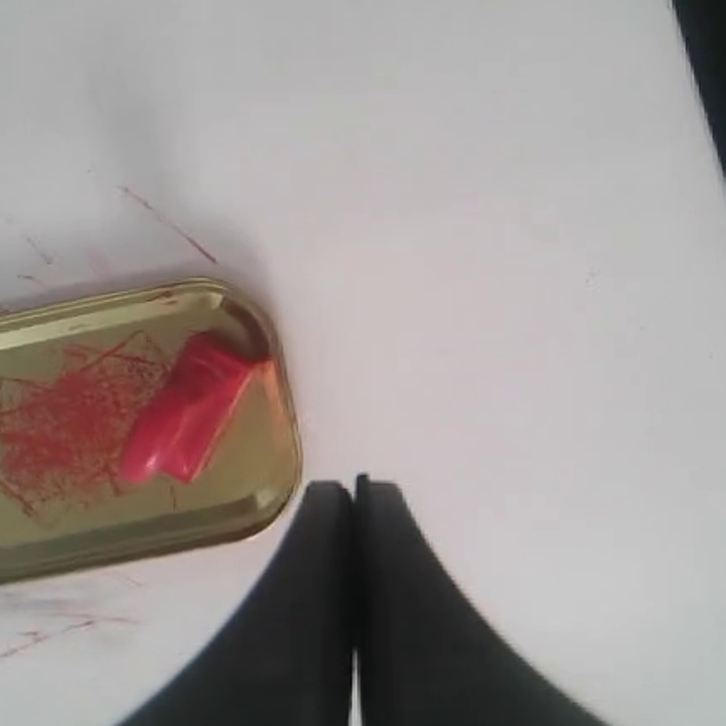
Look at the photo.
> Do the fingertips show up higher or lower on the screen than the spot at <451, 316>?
Lower
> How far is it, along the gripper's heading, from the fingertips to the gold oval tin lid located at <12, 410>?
14.9 centimeters
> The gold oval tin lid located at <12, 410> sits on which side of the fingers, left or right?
Left
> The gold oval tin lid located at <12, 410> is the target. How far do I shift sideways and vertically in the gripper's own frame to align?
Left 11.1 centimeters, then down 5.3 centimeters
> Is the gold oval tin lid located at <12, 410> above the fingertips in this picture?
Yes
